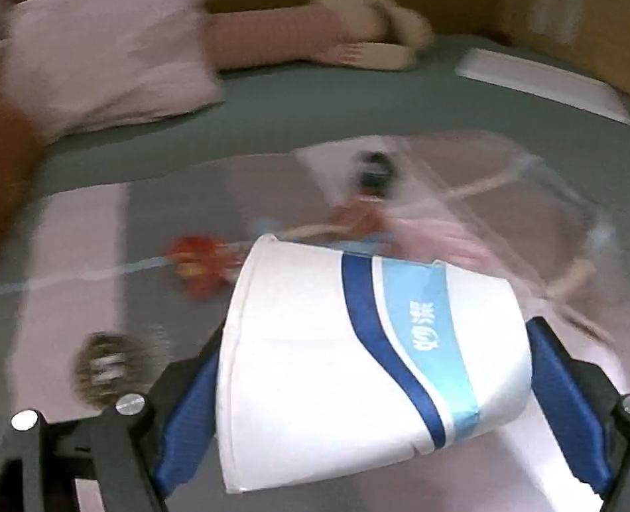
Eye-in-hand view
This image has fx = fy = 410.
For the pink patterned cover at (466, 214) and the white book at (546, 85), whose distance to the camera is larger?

The white book is farther.

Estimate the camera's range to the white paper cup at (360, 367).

Depth: 10.8 centimeters.

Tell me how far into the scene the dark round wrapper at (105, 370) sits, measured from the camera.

The depth is 32.7 centimeters.

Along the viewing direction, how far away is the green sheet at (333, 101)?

It's 78.0 centimeters away.

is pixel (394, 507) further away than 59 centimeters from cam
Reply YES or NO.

NO

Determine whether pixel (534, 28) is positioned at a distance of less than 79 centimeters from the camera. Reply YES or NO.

NO

